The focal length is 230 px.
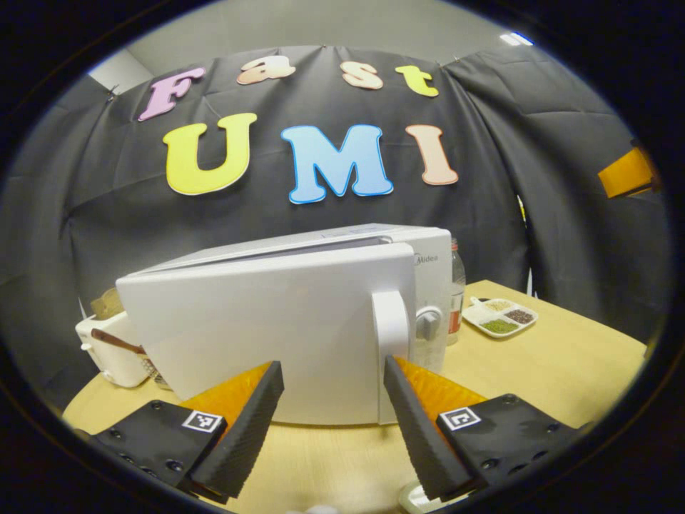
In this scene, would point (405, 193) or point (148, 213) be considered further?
point (405, 193)

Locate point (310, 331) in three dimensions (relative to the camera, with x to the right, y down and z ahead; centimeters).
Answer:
(-2.5, 6.7, 17.0)

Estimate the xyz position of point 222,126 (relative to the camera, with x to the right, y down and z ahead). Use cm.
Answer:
(-40.7, -52.0, 59.1)

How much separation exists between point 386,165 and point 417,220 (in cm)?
24.2

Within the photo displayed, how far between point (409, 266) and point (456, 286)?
26.1 centimetres

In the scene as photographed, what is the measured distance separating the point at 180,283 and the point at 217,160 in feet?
2.09

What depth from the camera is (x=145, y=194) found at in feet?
1.67

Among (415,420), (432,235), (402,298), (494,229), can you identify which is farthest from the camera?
(494,229)

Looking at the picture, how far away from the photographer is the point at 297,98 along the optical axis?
65.3 cm

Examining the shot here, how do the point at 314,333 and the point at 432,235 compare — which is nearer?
the point at 314,333

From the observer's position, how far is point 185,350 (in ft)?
0.59

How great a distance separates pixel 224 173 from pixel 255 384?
0.70 meters

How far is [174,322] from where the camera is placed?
17.2 cm

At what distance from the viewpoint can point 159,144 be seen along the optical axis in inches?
20.33

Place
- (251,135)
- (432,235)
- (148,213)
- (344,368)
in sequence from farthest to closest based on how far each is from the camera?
(251,135) > (148,213) > (432,235) > (344,368)

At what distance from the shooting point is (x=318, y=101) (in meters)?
0.67

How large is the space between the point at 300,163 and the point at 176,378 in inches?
27.84

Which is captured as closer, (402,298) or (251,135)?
(402,298)

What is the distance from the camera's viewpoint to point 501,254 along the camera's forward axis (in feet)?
2.68

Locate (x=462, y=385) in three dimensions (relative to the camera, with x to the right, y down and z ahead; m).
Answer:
(0.202, 0.237, 0.281)

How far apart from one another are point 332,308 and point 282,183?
60.6 cm

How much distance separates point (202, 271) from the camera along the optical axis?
0.530 ft

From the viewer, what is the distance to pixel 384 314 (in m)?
0.14
